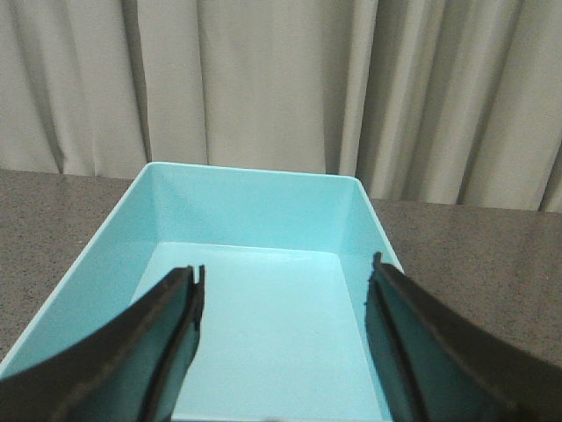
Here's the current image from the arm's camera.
Measure how far the spot at pixel (467, 376) and the spot at pixel (422, 285) are from each other. I need it in cm. Roughly is fine. Say it as you would aloud.
Answer: forty-five centimetres
Need depth of the spot at pixel (39, 99) from the camera. I need it in cm. Roughly is fine. Say it as you would aloud.
Answer: sixty-three centimetres
Could you estimate how far the spot at pixel (422, 285) is from the camera in cm? Roughly is fine. Say it as you would aloud.
Answer: forty-nine centimetres
Let me check the distance from the spot at pixel (487, 193) to the spot at pixel (183, 290). I need it in cm. Roughly is fine. Say it as you would aloud.
Answer: seventy-one centimetres
closer one? the spot at pixel (386, 141) / the spot at pixel (467, 376)
Answer: the spot at pixel (467, 376)
